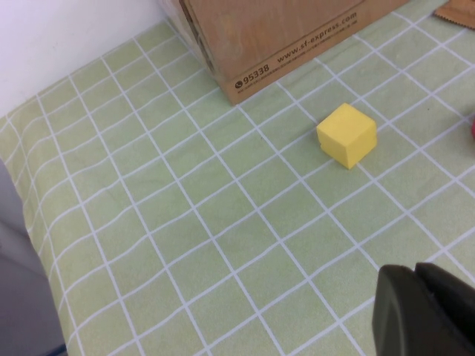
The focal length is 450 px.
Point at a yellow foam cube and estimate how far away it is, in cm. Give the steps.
Location: (346, 133)
Endpoints: (327, 153), (367, 116)
Span in the image = √((367 - 327)² + (153 - 116)²) = 54 px
Physical span ≈ 4.9 cm
Depth = focal length × physical span / span in the image = 450 × 4.9 / 54 = 40.8 cm
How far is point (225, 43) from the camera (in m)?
0.409
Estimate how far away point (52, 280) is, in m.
0.442
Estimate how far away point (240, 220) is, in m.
0.407
